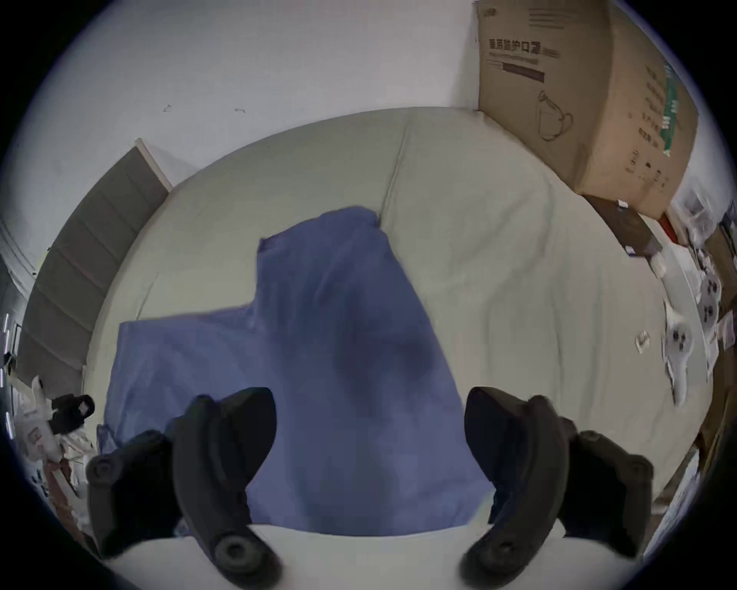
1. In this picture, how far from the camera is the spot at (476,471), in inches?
5.0 inches
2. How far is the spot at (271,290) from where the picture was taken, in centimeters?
25.0 centimeters
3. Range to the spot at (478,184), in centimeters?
29.7 centimeters
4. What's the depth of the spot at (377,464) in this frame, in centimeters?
14.4 centimeters
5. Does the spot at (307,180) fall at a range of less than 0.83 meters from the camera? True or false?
true
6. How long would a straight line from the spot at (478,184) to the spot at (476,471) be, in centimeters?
37.7 centimeters
